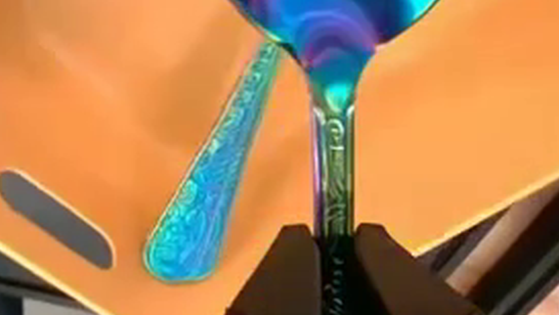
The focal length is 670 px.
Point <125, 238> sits 22.2 cm from the camera.
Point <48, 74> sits 22.8 cm from the camera.
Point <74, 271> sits 19.9 cm from the camera.
